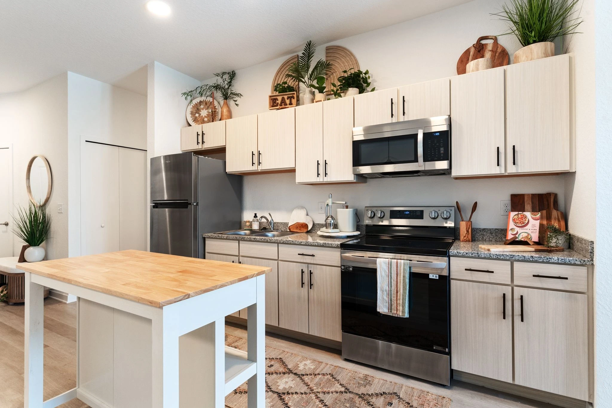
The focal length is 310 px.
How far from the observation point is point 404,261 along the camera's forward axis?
2.10 m

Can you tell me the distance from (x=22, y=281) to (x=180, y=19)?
364 centimetres

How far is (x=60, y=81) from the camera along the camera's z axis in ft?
12.8

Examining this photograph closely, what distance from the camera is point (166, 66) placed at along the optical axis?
3.66 metres

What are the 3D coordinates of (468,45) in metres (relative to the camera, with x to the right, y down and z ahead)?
(1.33, -1.30, 2.53)

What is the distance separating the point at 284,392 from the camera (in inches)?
78.4

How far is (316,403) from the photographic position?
1.88m

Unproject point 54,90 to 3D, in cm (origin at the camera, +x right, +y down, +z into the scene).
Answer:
(-324, -146, 398)

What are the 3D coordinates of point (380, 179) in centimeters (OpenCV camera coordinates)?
(69, -23, 286)

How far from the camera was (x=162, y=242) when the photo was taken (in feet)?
11.0

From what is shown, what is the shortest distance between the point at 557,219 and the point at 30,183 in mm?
6010

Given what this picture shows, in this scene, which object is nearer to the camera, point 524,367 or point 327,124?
point 524,367

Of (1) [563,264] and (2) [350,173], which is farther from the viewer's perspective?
(2) [350,173]

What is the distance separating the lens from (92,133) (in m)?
4.08

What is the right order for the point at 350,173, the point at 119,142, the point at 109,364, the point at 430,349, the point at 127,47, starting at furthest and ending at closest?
the point at 119,142 > the point at 127,47 > the point at 350,173 > the point at 430,349 > the point at 109,364

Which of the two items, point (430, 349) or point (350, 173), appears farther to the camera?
point (350, 173)

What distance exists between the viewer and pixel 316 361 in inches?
94.0

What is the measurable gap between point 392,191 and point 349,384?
5.25 ft

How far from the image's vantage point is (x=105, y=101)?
4219mm

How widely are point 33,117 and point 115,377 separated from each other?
174 inches

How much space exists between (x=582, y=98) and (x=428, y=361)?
1860mm

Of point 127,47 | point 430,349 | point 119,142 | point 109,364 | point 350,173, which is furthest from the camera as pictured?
point 119,142

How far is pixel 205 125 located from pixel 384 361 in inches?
120
